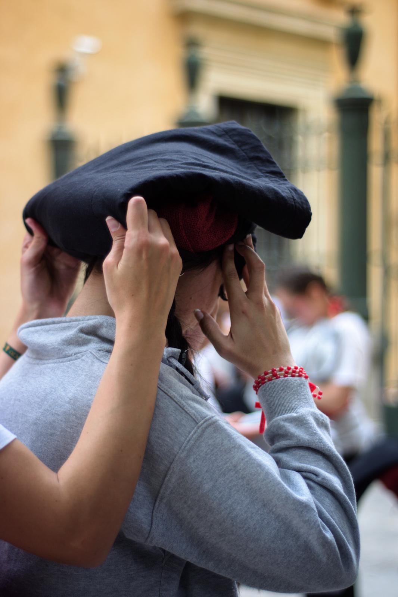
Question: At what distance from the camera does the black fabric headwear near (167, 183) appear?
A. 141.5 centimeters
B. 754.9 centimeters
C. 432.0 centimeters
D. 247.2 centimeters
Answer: A. 141.5 centimeters

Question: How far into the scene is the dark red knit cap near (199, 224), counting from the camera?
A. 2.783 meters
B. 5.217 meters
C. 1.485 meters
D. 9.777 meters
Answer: C. 1.485 meters

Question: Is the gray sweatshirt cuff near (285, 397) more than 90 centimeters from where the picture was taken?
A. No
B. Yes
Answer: B. Yes

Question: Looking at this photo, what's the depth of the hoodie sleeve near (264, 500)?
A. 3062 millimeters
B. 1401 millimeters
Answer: B. 1401 millimeters

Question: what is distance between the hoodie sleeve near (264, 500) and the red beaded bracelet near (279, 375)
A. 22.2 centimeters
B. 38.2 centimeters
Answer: A. 22.2 centimeters

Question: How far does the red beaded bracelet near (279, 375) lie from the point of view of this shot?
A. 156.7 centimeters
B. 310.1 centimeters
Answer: A. 156.7 centimeters

